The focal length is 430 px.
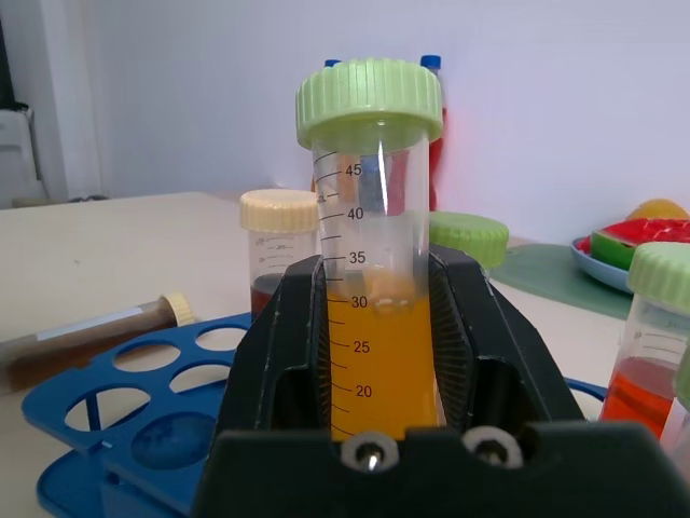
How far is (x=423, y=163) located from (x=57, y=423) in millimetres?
148

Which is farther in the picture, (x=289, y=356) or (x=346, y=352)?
(x=346, y=352)

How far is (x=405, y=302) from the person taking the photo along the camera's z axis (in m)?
0.094

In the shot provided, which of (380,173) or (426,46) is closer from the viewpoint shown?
(380,173)

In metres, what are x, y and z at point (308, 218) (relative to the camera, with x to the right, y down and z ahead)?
(-0.012, -0.015, 0.164)

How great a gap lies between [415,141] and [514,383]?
0.051 meters

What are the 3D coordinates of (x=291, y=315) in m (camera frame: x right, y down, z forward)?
(-0.009, 0.010, 0.077)

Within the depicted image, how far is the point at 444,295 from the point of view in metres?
0.083

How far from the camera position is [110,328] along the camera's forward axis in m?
0.251

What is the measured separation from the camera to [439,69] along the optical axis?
61.6 cm

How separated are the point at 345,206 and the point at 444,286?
27mm

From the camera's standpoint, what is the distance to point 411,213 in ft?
0.298

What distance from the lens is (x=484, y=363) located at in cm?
6.5

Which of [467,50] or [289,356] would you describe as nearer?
[289,356]

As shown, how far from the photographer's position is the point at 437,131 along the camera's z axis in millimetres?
93

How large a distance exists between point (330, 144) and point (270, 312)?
0.037m

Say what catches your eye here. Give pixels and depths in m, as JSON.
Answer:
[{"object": "yellow tube", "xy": [372, 313], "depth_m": 0.094}]

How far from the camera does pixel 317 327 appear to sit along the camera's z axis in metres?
0.074
